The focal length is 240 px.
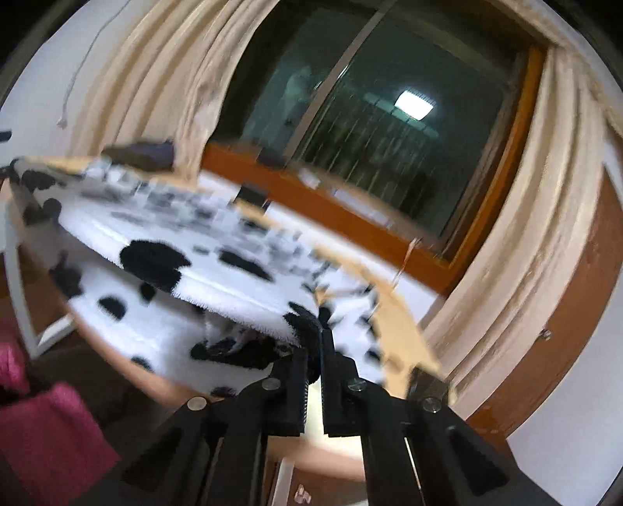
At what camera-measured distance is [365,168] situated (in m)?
0.861

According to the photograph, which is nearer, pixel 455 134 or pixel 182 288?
pixel 182 288

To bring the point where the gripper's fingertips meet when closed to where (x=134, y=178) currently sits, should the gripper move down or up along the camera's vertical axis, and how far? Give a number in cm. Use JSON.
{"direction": "up", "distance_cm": 28.0}

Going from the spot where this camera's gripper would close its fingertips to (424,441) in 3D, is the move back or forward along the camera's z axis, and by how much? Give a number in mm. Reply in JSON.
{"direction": "back", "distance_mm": 77}

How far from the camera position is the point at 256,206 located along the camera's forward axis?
791 mm

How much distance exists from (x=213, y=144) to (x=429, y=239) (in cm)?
91.1

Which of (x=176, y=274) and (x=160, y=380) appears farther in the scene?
(x=160, y=380)

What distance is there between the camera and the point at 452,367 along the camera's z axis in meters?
0.752

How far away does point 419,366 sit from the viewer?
37.1cm

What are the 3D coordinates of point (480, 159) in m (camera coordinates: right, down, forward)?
(0.718, -0.494, 0.769)

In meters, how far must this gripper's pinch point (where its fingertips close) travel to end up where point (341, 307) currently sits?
0.257

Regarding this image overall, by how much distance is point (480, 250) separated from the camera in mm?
716

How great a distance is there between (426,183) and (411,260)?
33.7 cm

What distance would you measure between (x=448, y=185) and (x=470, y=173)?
133 mm

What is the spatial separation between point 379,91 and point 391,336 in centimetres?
92.6

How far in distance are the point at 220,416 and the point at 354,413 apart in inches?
1.66

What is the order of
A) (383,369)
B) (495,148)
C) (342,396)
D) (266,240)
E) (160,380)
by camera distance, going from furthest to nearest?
(495,148) → (266,240) → (383,369) → (160,380) → (342,396)

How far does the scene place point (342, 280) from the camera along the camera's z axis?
0.511m

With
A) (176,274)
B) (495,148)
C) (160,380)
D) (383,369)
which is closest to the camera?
(176,274)

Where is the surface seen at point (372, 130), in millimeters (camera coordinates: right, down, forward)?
(232, -565, 808)

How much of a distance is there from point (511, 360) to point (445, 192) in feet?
2.566

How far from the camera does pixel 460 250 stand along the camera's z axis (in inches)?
30.84

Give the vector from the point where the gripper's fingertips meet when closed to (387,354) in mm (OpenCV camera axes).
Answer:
(121, 96, 243)

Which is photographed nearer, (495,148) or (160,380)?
(160,380)

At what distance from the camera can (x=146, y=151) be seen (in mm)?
600

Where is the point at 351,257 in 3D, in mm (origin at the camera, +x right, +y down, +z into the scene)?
(129, -59, 831)

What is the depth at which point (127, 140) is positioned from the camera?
68.4 centimetres
